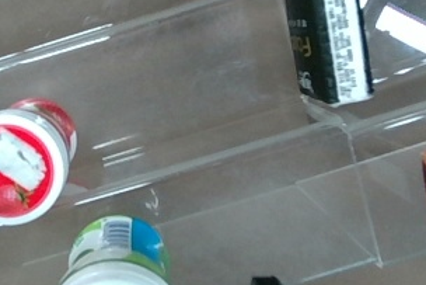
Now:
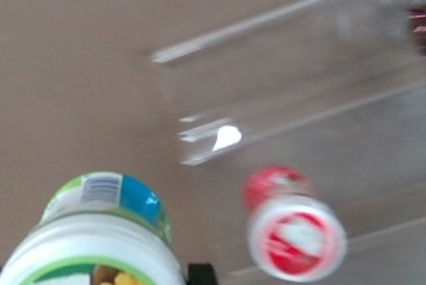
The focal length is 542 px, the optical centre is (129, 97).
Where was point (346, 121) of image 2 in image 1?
[153, 70]
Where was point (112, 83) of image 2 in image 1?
out of view
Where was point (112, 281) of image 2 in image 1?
moved
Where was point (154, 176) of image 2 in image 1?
out of view
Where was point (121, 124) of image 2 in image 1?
out of view
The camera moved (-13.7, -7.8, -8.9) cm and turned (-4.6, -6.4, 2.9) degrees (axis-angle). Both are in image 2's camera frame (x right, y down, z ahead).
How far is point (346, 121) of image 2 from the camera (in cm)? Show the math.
In image 1: (153, 70)
Lens distortion: small
Corrected for the turn = (153, 70) rotated by (4.6, 6.4, -2.9) degrees = (212, 23)
Parallax in x = 212 − 346 = -134 px
Pixels from centre = 212 − 129 = 83 px
Depth = (focal length × move right − pixels from centre × move ahead) / parallax = (542 × (-13.7) − 83 × (-8.9)) / (-134) = (-7425.4 − (-738.7)) / (-134) = -6686.7 / (-134) = 49.9 cm
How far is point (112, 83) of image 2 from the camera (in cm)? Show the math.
In image 1: out of view, so can't triangulate
Depth ≈ 51.4 cm
